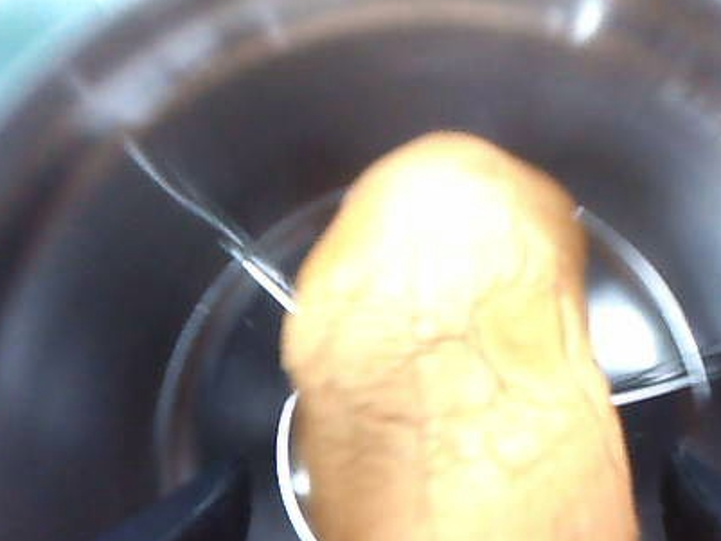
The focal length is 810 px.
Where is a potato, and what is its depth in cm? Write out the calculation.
Pixel: (468, 511)
Edge pixels: (300, 461), (609, 401)
Size in the image = sqrt((609 - 300)^2 + (461 - 401)^2) = 315 px
Real size: about 4.5 cm
Distance = focal length * real size / size in the image = 810 * 4.5 / 315 = 11.6 cm
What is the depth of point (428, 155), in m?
0.121
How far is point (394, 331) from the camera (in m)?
0.112
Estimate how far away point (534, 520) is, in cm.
10.9
